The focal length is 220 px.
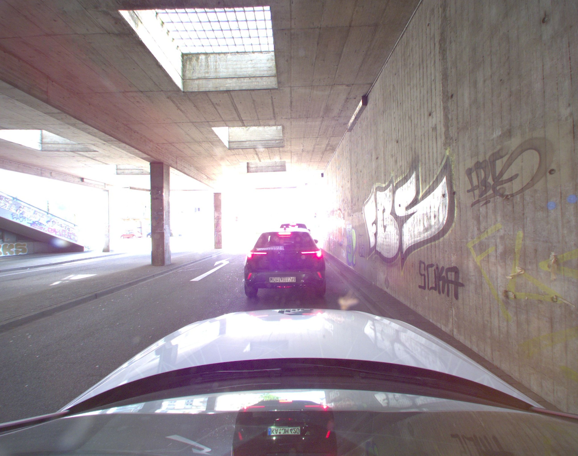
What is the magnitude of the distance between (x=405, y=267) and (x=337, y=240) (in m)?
5.95

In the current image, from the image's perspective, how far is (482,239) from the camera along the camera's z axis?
7.67ft

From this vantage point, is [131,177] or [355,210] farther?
[131,177]

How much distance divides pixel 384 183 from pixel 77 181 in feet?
58.1

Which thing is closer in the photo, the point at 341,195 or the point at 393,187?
the point at 393,187

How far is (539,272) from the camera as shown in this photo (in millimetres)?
1786

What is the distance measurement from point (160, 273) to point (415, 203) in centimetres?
767

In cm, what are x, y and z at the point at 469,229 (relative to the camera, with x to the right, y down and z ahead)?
(205, 3, 252)

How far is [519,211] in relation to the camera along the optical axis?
1.96m

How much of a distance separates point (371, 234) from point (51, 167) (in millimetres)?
15888

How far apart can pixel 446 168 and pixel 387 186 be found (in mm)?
1794

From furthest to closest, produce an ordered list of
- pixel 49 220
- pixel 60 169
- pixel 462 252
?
1. pixel 49 220
2. pixel 60 169
3. pixel 462 252

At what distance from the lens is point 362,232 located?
20.6 feet

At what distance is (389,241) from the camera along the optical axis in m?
4.55

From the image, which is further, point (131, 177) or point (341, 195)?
point (131, 177)

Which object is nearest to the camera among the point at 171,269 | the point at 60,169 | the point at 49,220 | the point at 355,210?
the point at 355,210

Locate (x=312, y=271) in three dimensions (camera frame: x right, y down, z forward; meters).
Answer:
(0.41, 0.91, 4.45)

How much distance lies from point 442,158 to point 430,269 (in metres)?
1.55

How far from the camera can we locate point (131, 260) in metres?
11.2

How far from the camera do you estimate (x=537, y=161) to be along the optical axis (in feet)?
5.94

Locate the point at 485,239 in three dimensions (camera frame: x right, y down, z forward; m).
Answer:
(2.05, 0.14, 2.31)

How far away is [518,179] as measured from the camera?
197 centimetres

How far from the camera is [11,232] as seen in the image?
1294 cm
